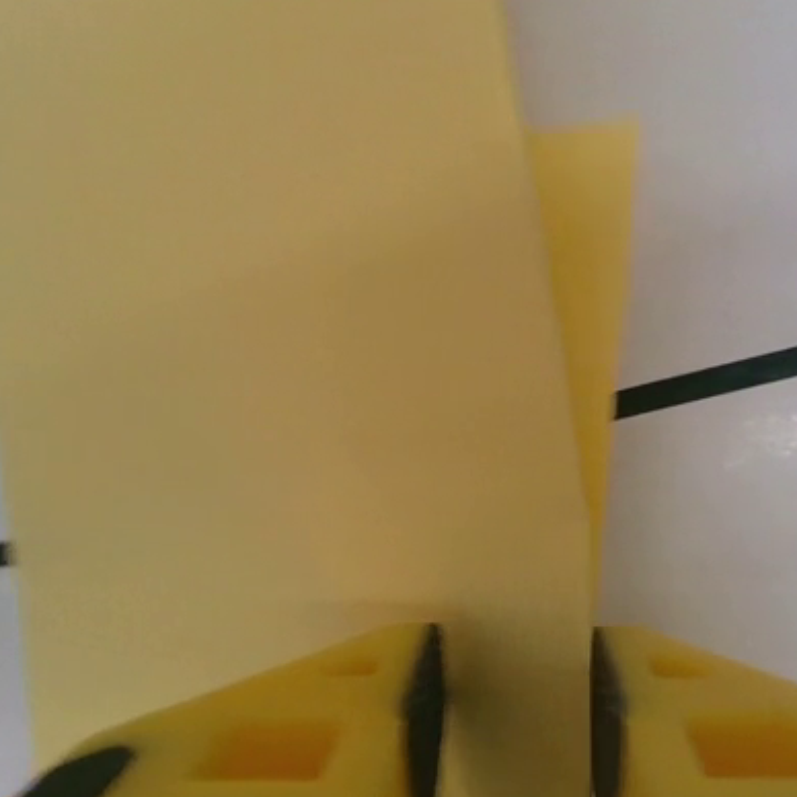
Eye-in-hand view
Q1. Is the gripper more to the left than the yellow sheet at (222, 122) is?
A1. No.

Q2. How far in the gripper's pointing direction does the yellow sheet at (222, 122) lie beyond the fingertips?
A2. About 0.057 meters along the axis.

